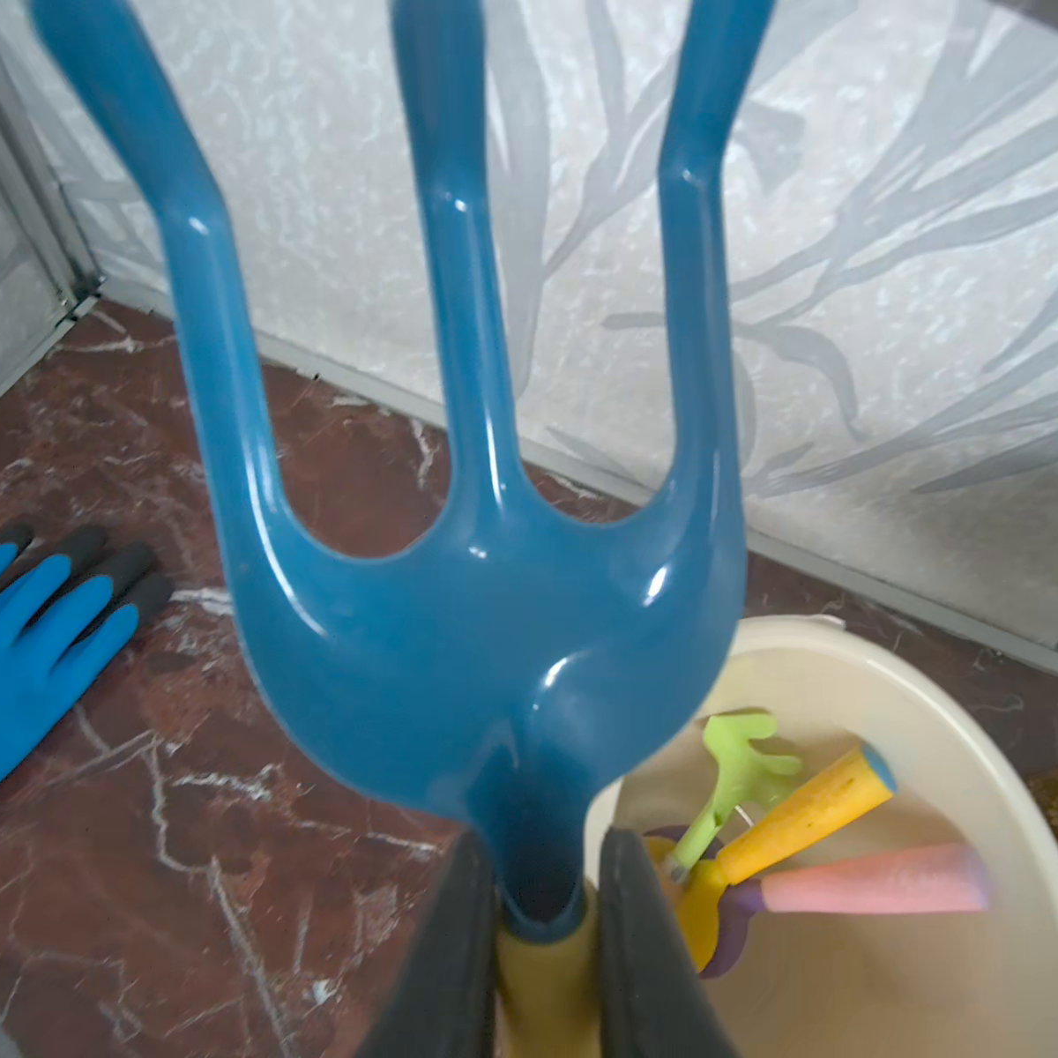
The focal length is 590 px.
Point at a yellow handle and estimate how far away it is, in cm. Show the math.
Location: (853, 787)
Edges: (716, 865), (885, 766)
Apparent span = √((885 − 716)² + (865 − 766)²) = 196 px
Real span ≈ 10.5 cm
Distance = focal length × real span / apparent span = 590 × 10.5 / 196 = 31.6 cm
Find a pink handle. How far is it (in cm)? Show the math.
Location: (930, 879)
Edges: (760, 888), (985, 875)
Apparent span = √((985 − 760)² + (888 − 875)²) = 225 px
Real span ≈ 10.3 cm
Distance = focal length × real span / apparent span = 590 × 10.3 / 225 = 27.0 cm
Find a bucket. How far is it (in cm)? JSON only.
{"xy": [900, 986], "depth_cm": 29.3}
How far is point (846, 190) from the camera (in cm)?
32.6
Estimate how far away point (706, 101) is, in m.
0.08
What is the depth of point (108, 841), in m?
0.33
